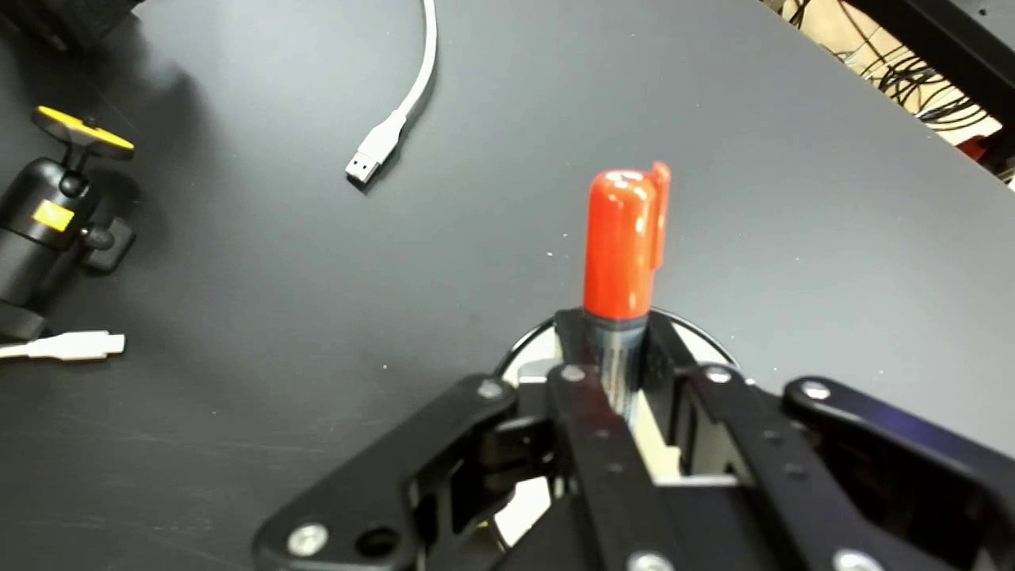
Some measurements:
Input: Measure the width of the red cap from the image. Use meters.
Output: 0.019 meters
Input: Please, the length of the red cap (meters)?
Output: 0.038 meters
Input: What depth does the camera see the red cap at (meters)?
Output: 0.140 meters
